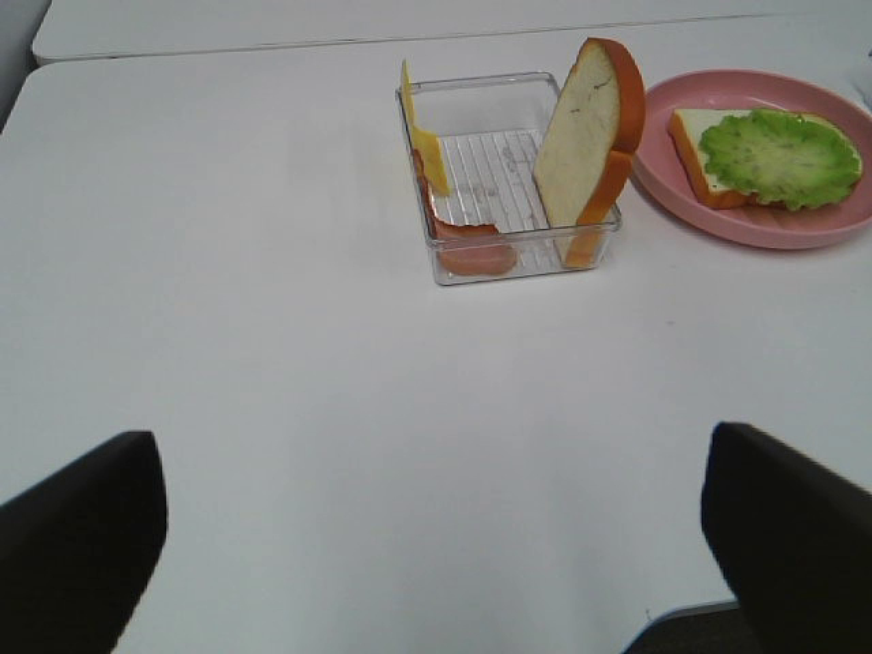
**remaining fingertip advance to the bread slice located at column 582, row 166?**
Approximately 35.5 cm.

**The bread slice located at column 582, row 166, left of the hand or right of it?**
Right.

